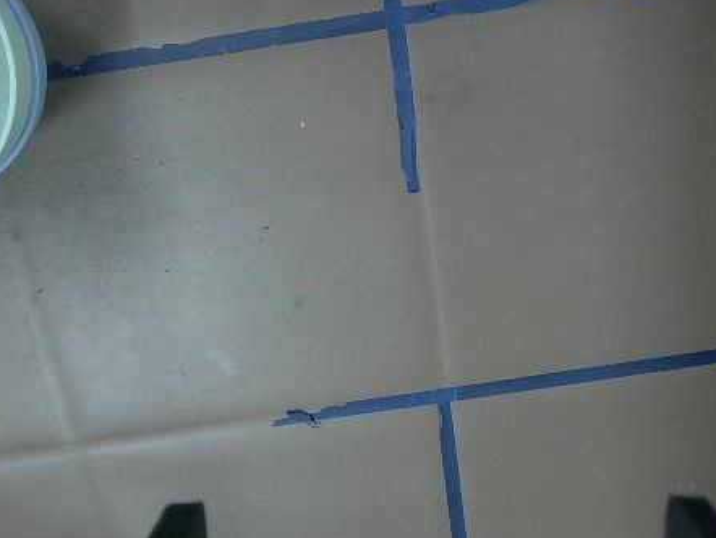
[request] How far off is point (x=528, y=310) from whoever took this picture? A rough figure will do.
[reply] Around 47 centimetres.
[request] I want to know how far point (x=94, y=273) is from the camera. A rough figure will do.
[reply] Point (x=94, y=273) sits about 46 centimetres away.
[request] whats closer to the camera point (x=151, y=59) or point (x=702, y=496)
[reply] Point (x=151, y=59) is closest.
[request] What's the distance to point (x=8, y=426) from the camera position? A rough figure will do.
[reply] I'd estimate 50 centimetres.
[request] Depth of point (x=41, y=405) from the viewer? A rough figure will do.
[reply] Point (x=41, y=405) sits about 49 centimetres away.
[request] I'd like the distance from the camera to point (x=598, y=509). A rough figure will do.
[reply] About 52 centimetres from the camera.
